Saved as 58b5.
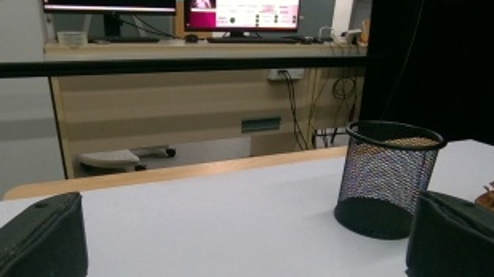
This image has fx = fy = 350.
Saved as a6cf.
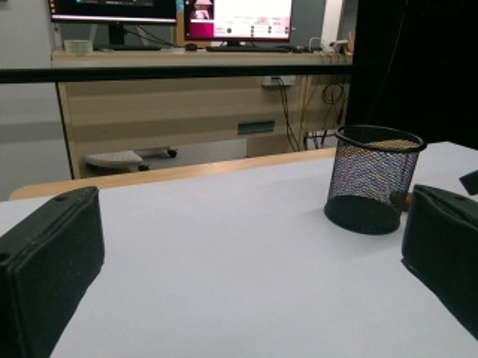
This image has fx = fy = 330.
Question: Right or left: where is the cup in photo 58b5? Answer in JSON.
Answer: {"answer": "right"}

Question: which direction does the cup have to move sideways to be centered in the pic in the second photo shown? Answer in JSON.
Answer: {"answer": "left"}

